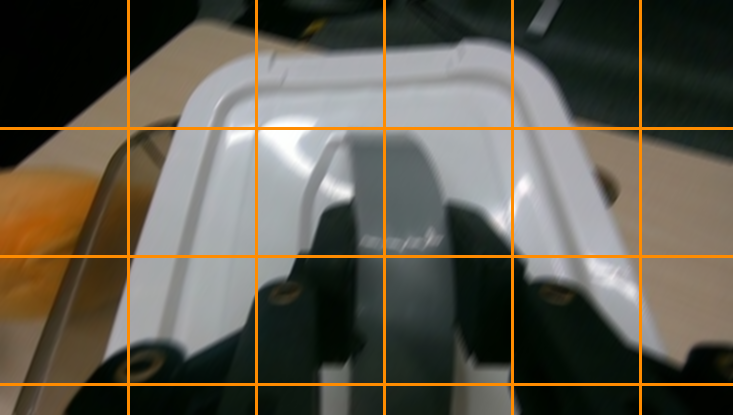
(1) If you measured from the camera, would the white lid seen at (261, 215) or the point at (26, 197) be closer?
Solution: white lid seen at (261, 215)
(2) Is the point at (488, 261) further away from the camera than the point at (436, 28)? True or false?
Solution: false
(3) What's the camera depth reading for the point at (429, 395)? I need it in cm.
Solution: 8.3
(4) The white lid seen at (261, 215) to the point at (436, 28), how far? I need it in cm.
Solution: 164.9
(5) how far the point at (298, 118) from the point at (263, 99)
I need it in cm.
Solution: 2.4
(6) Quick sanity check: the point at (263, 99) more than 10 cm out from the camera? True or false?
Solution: true
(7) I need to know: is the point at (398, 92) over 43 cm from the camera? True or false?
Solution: false
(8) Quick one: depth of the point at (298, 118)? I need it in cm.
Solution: 17.9
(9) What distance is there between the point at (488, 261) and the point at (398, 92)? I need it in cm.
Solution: 12.7
